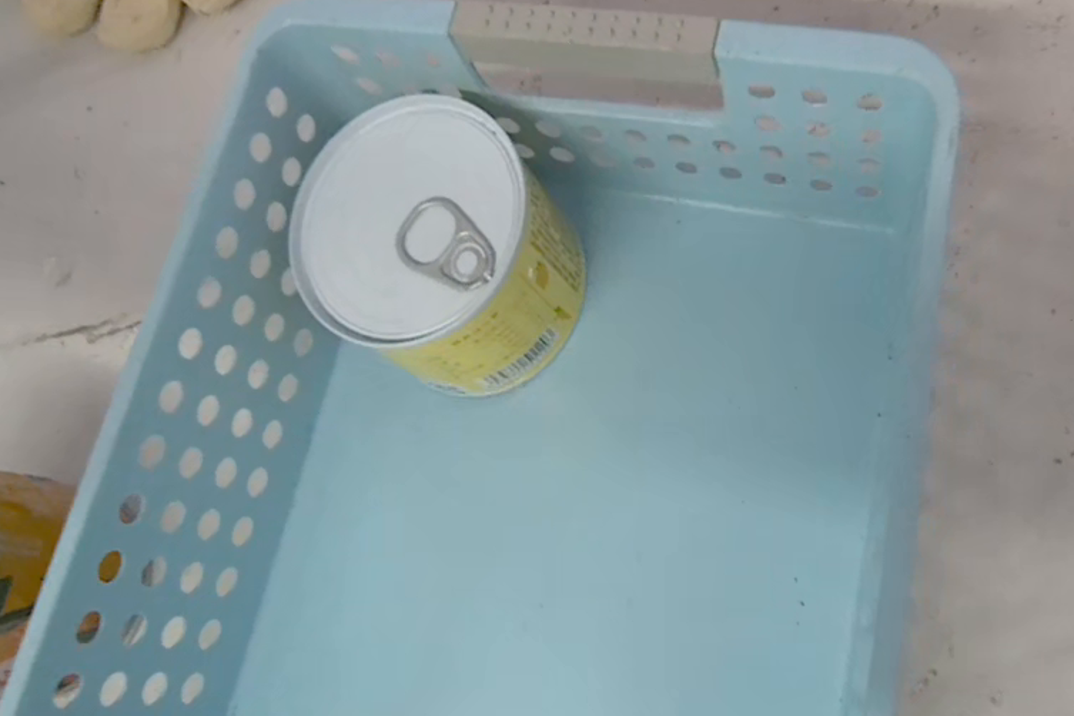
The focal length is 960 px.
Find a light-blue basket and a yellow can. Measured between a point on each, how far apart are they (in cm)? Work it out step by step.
Light-blue basket: pixel (512, 642), depth ≈ 29.9 cm
Yellow can: pixel (437, 256), depth ≈ 27.9 cm
Offset in the image plane ≈ 11.3 cm
Depth offset = 29.9 - 27.9 = 2.0 cm
Distance = √(offset in the image plane² + depth offset²) = √(11.3² + 2.0²) = 11.5 cm
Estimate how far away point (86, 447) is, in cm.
35.6
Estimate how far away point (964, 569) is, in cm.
28.2
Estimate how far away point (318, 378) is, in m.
0.33
